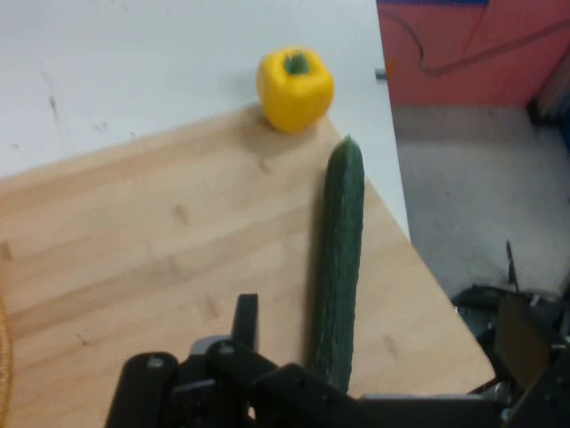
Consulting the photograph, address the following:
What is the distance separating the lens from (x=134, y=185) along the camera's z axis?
17.83 inches

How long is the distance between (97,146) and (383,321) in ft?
0.930

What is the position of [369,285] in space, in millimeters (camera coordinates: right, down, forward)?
(66, 57, 425)

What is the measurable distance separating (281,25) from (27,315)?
37.4 cm

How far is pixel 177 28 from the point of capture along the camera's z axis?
1.819 ft

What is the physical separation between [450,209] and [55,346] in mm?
1114

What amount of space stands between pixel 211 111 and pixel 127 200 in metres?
0.119

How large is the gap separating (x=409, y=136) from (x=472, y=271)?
400mm

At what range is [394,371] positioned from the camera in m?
0.392

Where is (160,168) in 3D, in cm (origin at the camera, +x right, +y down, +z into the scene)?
(-10.7, -3.9, 46.2)

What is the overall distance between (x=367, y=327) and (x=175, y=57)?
322 millimetres

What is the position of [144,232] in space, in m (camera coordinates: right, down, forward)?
(-0.113, 0.015, 0.432)

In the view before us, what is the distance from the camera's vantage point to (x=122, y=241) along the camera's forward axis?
427 mm

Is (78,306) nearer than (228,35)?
Yes

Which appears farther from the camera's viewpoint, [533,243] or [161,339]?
[533,243]

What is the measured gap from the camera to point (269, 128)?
492 millimetres

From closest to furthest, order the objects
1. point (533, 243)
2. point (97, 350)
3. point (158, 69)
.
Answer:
1. point (97, 350)
2. point (158, 69)
3. point (533, 243)

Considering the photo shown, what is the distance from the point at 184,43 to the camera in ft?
1.790

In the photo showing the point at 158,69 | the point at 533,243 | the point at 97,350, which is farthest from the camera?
the point at 533,243

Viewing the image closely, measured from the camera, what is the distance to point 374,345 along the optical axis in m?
0.400

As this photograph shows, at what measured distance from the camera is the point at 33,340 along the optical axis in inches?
15.01

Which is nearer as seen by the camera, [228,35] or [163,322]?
[163,322]

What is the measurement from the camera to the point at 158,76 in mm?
522
